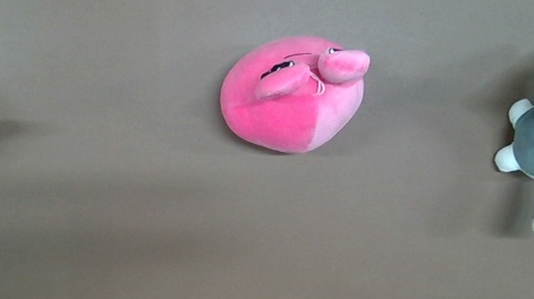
The pink toy @ (x=291, y=92) appears at a camera distance of 50.2 cm.
The pink toy @ (x=291, y=92) measures 17.3 cm across.
